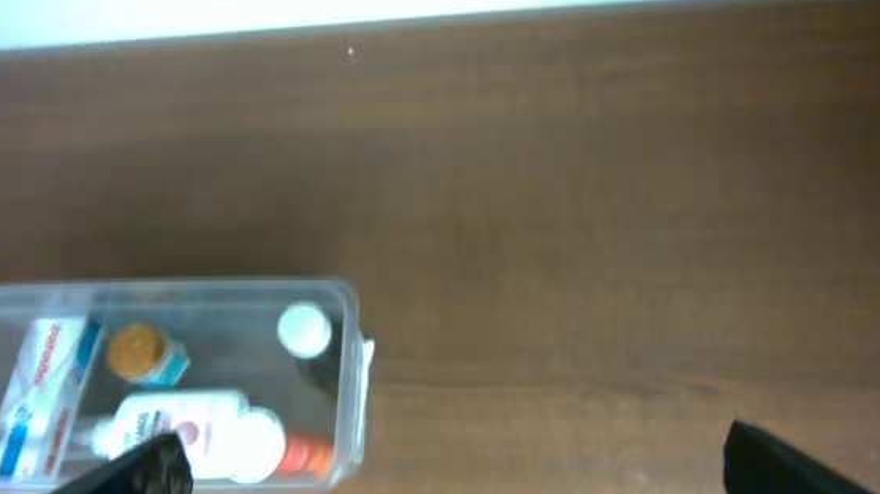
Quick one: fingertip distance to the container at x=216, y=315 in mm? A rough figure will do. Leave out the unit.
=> 351
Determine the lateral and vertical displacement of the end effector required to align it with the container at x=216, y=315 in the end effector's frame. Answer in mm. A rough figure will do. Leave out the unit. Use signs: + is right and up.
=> (-174, -126)
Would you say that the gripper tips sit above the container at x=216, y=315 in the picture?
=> no
